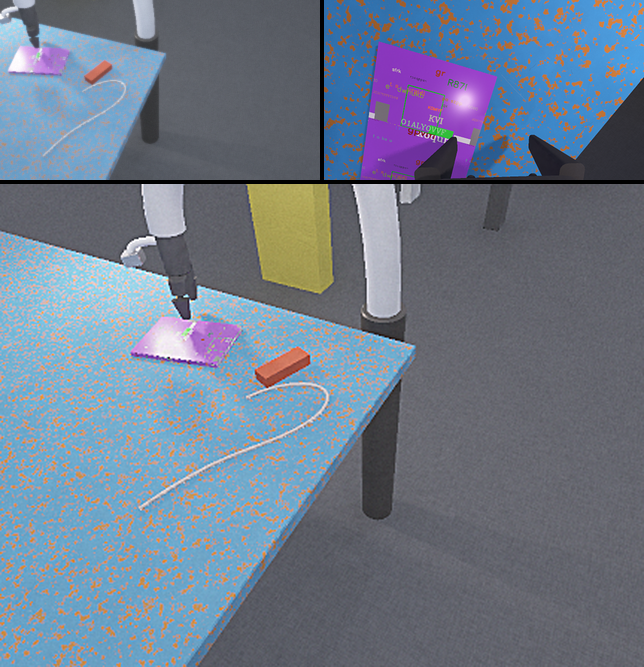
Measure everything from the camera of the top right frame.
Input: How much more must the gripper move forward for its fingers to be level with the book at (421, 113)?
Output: 1.8 cm
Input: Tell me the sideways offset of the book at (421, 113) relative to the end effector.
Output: left by 7.7 cm
